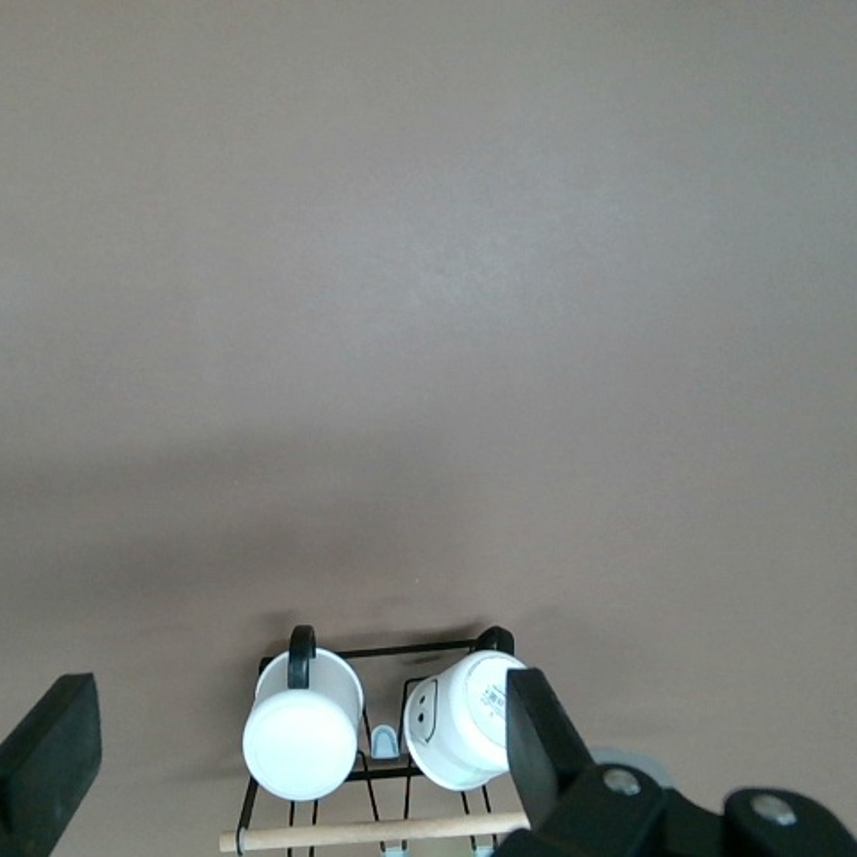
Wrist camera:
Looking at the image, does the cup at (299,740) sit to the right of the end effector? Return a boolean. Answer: false
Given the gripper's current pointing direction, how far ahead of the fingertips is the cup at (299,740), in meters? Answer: 0.341
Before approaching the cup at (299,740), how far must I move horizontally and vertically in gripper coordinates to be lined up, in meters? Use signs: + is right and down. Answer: (-0.024, 0.218)
